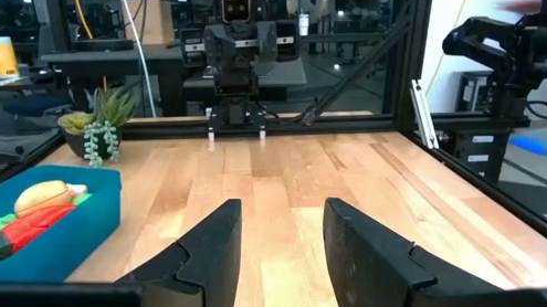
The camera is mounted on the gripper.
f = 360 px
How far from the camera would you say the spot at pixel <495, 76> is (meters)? 0.803 m
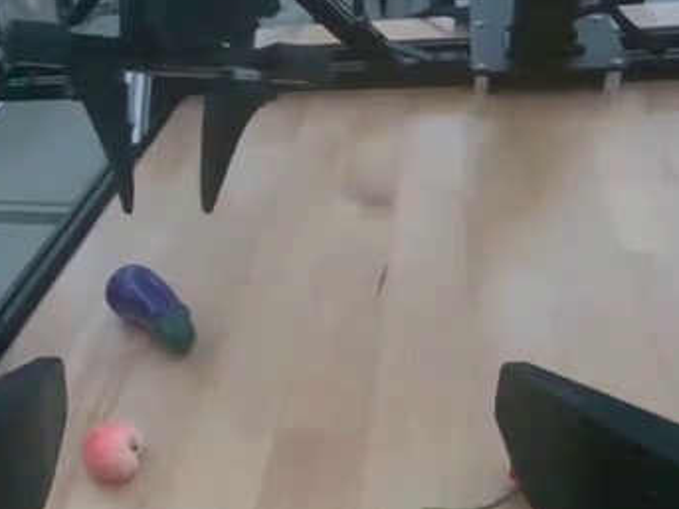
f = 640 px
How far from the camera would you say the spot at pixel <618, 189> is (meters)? 0.490 m
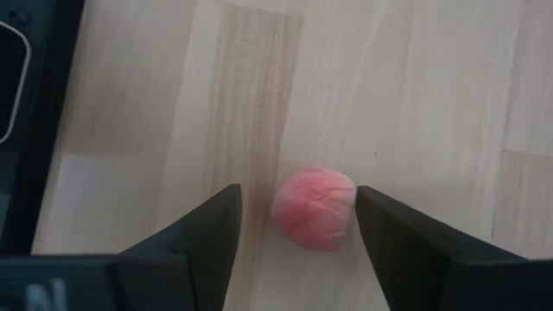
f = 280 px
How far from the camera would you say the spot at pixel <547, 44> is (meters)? 0.121 m
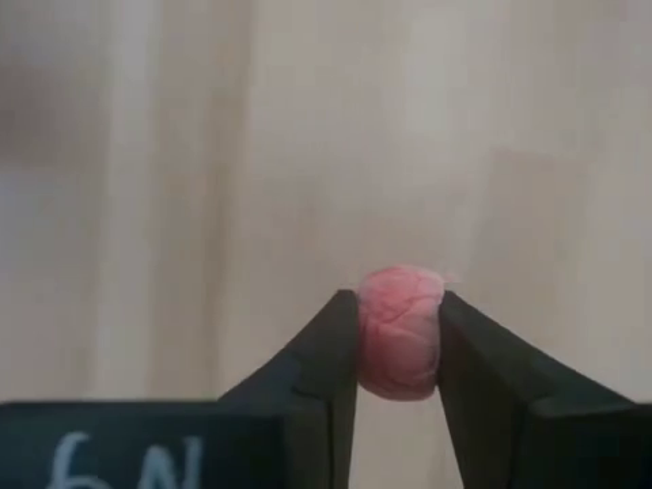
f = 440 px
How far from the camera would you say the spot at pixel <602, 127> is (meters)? 0.168 m
